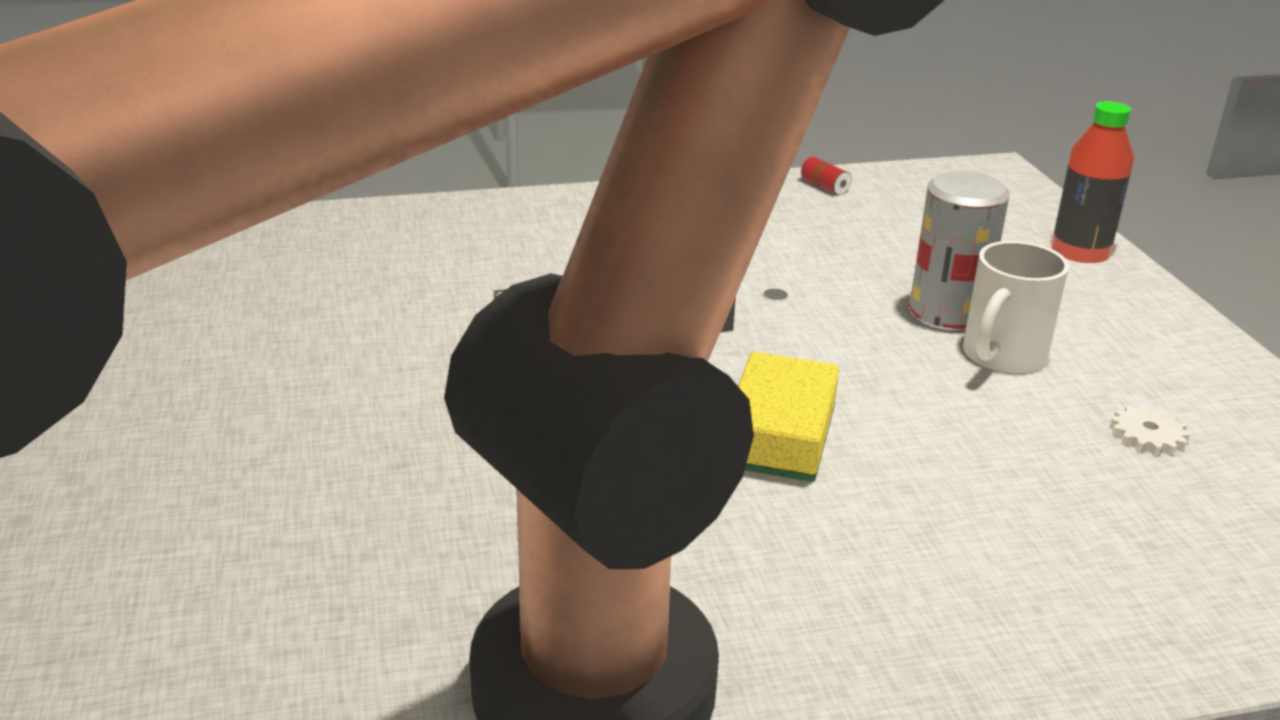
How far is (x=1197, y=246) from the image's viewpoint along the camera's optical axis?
2.782 metres

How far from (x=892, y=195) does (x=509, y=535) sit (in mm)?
664

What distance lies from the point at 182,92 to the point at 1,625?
493mm

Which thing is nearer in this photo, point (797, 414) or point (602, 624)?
point (602, 624)

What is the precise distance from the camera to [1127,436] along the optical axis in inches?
36.36

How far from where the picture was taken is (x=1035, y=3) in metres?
4.459

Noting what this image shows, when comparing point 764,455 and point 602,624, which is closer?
point 602,624

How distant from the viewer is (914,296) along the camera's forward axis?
1.075 m

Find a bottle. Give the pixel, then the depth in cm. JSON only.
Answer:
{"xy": [1095, 187], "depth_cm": 114.7}

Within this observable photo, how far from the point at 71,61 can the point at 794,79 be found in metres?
0.290

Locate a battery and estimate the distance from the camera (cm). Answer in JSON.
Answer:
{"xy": [826, 175], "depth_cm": 130.1}

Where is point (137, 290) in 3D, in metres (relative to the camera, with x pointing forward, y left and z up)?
(1.095, 0.437, 0.060)

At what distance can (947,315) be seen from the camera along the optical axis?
105.6 cm

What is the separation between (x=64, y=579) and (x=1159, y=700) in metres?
0.654

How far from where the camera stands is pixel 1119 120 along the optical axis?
112.5cm

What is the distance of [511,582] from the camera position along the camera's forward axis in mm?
783

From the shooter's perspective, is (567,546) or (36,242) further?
(567,546)

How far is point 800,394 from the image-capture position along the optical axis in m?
0.909

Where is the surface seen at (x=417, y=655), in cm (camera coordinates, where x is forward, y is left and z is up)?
(72.8, 12.9, -17.1)
